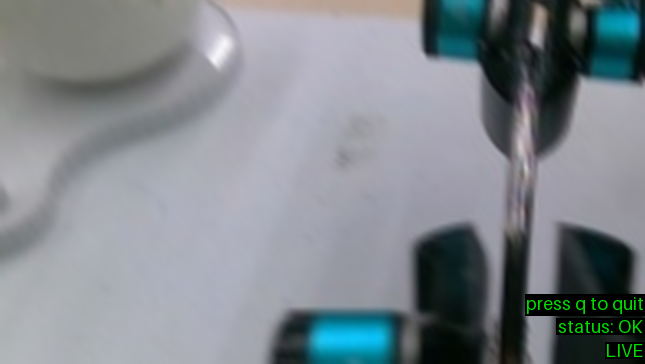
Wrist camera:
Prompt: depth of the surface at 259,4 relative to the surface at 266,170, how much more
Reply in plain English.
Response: Just about 6.9 in.

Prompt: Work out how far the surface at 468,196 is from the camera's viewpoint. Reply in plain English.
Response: The surface at 468,196 sits about 15.4 in away.

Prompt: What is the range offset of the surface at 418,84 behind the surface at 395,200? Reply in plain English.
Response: I'd say 3.1 in.

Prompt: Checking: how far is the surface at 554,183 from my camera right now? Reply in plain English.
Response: Estimated at 15.5 in.

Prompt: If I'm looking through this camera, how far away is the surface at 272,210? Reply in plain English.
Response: Around 15.6 in.

